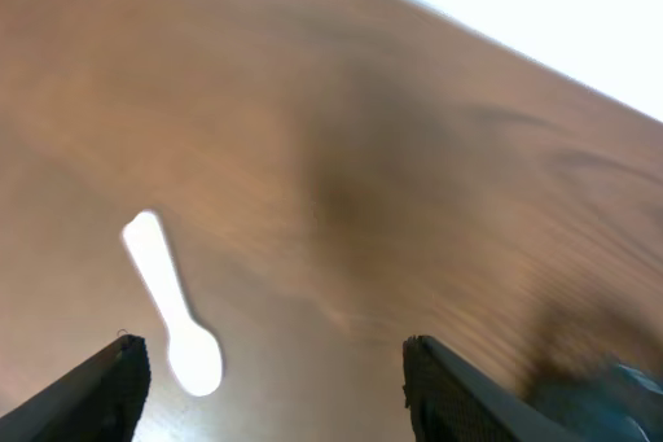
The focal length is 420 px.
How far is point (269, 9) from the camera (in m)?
0.442
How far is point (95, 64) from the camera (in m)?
0.416
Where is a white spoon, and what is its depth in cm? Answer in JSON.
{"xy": [196, 363], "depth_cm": 33.8}
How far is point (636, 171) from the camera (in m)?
0.409
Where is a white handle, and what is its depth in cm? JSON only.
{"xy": [144, 239], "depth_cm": 37.1}
